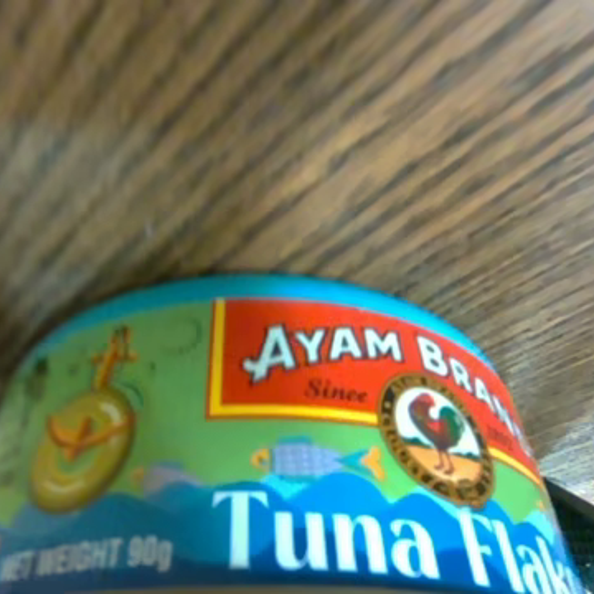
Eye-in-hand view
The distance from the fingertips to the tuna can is 5.2 centimetres.
